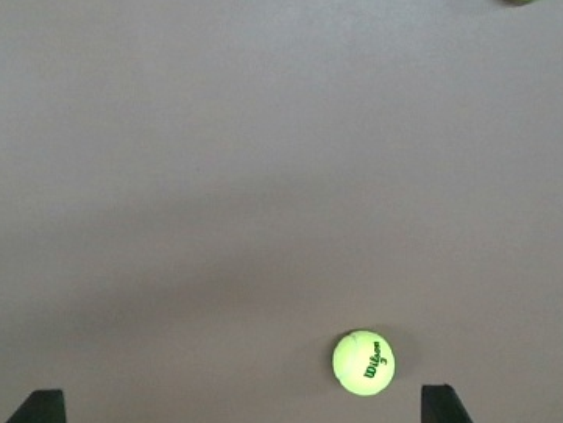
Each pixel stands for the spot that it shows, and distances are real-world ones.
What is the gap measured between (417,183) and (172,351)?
342mm

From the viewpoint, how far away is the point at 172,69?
641mm

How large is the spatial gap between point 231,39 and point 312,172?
0.17 m

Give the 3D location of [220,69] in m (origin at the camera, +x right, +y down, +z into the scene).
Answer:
(-0.065, -0.153, 0.640)

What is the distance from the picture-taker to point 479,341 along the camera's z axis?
70.3 cm

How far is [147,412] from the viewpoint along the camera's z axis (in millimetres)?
734

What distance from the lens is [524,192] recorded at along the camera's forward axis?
0.66 meters

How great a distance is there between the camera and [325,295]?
69.5 centimetres

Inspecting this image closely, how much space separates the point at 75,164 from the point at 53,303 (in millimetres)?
167

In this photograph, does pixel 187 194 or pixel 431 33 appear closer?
pixel 431 33

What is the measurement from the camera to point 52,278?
0.70 m

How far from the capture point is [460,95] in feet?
2.10

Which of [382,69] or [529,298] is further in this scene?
[529,298]

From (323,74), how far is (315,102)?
31mm

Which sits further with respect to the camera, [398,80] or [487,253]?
[487,253]

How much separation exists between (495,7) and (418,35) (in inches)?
3.32

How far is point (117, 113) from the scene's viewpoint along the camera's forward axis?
25.73 inches

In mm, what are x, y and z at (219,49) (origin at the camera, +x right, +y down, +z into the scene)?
(-67, -173, 635)

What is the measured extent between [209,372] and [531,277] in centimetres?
38.5

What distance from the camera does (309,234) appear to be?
2.227ft

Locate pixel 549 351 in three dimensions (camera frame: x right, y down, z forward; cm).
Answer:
(31.0, 16.2, 70.3)
